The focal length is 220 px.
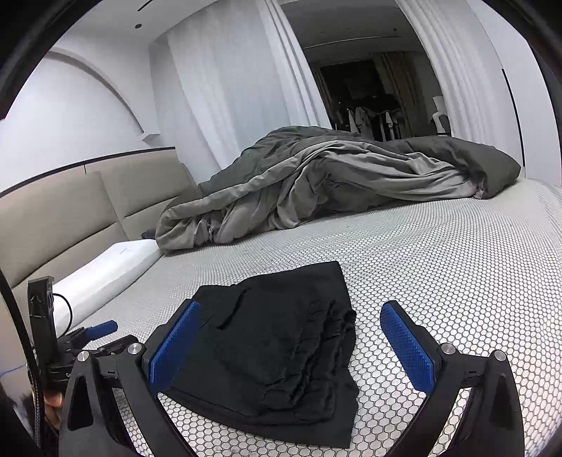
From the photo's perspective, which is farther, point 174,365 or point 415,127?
point 415,127

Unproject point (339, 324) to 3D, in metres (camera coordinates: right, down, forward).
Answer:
(0.053, 0.088, 0.203)

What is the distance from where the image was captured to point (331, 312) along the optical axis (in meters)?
0.222

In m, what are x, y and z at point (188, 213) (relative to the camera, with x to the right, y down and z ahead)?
(-0.352, -0.090, 0.704)

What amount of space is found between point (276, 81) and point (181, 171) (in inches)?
44.98

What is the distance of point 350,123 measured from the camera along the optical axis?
278.3cm

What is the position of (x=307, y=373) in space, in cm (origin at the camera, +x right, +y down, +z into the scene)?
(1.7, 11.3, 15.4)

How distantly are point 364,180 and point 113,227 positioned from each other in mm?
1417

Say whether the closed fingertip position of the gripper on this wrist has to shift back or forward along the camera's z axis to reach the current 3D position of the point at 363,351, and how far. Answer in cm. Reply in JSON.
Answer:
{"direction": "forward", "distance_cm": 8.5}

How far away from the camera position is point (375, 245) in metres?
0.428

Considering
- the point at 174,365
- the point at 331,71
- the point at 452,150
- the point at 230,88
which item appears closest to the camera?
the point at 174,365

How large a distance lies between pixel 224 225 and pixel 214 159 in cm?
127.5

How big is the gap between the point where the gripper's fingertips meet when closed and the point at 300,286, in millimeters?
212

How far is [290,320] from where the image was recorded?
26.3cm

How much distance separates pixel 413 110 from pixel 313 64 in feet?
5.851

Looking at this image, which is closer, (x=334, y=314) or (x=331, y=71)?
(x=334, y=314)

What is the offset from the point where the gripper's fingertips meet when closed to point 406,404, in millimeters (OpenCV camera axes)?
(110, 118, 2)

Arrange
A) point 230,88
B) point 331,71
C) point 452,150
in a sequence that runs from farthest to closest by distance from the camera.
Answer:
point 331,71, point 230,88, point 452,150

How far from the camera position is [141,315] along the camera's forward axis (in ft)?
1.386

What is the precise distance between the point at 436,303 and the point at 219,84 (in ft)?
6.736

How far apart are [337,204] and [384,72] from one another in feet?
11.168

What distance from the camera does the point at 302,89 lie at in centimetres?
133.4

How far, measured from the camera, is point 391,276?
0.318 metres

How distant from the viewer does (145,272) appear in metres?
0.712

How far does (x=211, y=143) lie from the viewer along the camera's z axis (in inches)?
64.47

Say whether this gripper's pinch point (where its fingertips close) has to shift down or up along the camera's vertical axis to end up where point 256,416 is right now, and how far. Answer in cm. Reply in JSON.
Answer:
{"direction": "down", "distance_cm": 11.1}

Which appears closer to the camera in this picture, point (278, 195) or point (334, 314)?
point (334, 314)
